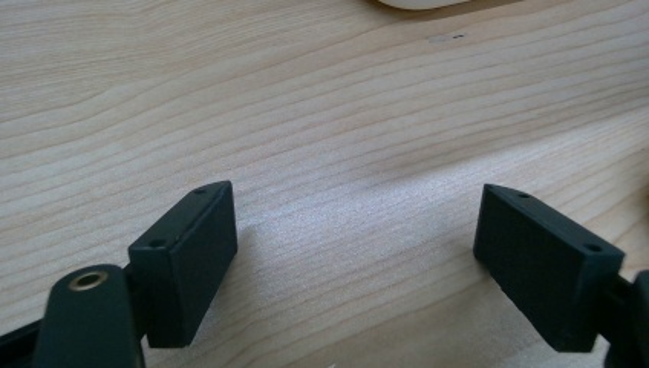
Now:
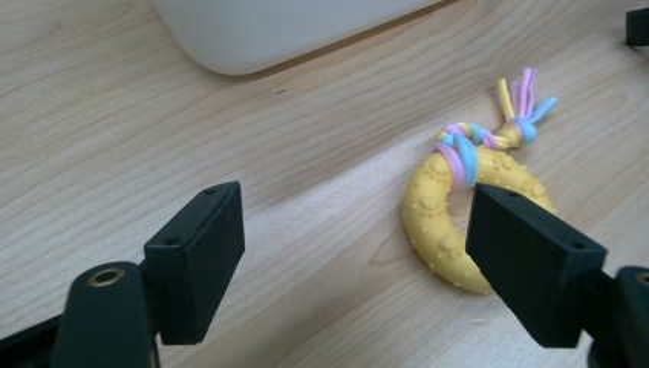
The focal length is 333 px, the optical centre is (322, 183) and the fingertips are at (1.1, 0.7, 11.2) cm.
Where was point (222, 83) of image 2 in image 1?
[388, 19]
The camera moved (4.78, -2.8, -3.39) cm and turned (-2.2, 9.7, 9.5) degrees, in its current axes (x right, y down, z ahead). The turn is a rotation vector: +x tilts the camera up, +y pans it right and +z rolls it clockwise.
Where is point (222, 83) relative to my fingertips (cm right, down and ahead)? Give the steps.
Same point in image 1: (388, 19)
Lens distortion: small
Without the rotation = (388, 19) rotated by (2.2, -9.7, -9.5) degrees = (303, 1)
Disparity in y = 1 − 83 = -82 px
Pixels from centre = 1 − 183 = -182 px
Depth = (focal length × move down − pixels from centre × move ahead) / disparity = (333 × (-2.8) − (-182) × (-3.39)) / (-82) = (-932.4 − 616.98) / (-82) = -1549.38 / (-82) = 18.9 cm
Right of the camera = (x − centre x) × depth / focal length = (222 − 322) × 18.9 / 333 = -5.7 cm
Down from the camera = (y − centre y) × depth / focal length = (83 − 183) × 18.9 / 333 = -5.7 cm
From the fingertips = (right, down, depth) − fingertips = (-5.7, -5.7, 18.9) − (1.1, 0.7, 11.2) = (-6.8, -6.4, 7.7) cm
Is that point where the fingertips would close? no
